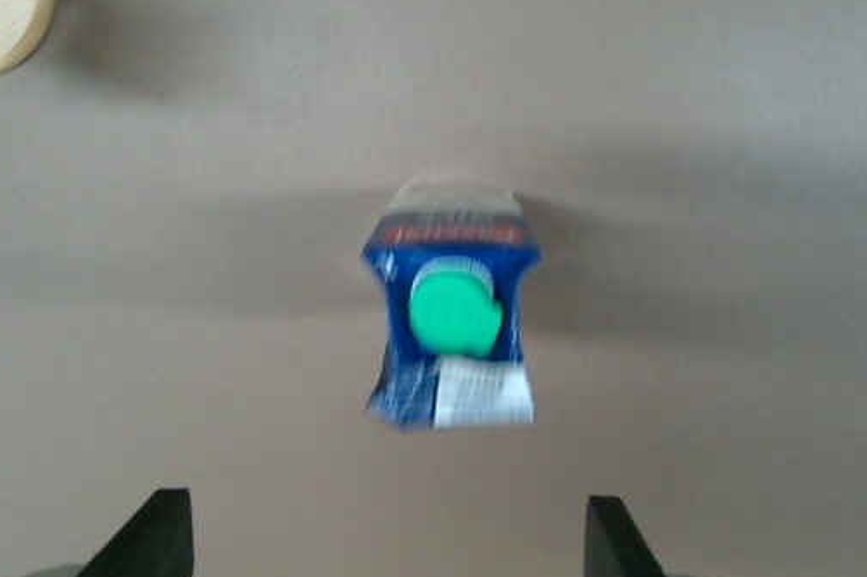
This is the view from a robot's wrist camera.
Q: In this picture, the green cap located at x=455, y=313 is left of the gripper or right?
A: right
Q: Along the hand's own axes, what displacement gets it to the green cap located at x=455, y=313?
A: 19 mm right, then 41 mm up, then 93 mm forward
